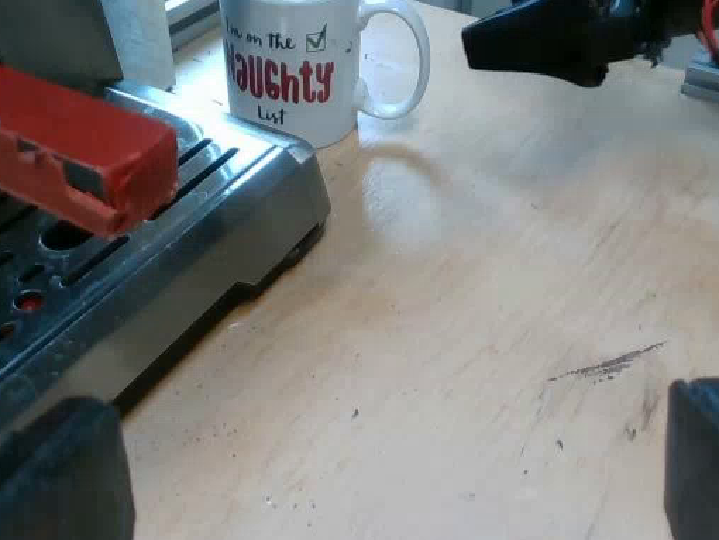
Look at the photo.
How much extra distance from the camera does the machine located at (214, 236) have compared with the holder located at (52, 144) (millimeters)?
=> That's about 212 mm.
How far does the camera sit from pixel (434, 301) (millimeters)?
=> 417 mm.
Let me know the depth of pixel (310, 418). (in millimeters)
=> Estimated at 359 mm.
